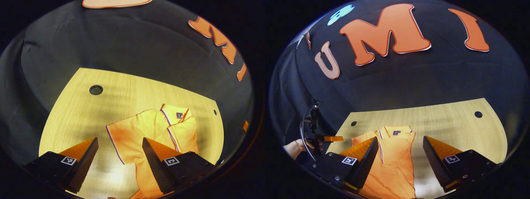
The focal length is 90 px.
1. So how far away from us is the point at (169, 131) in this picture?
28.3 centimeters from the camera.
2. Tell me how far it is between the wooden table @ (76, 116) and the orange polo shirt @ (153, 130).
Around 27.1 centimeters, point to point.
3. How far does the camera sit from the wooden table @ (76, 116)?
Estimated at 24.7 centimeters.
4. Estimate how far from the lens the orange polo shirt @ (153, 130) is.
28.5 centimeters from the camera.
5. How far is the point at (169, 131) to the point at (133, 120)?
14.4 centimeters
6. Could you check if the point at (133, 120) is closer to the camera than 60 centimeters? Yes or no?
Yes.
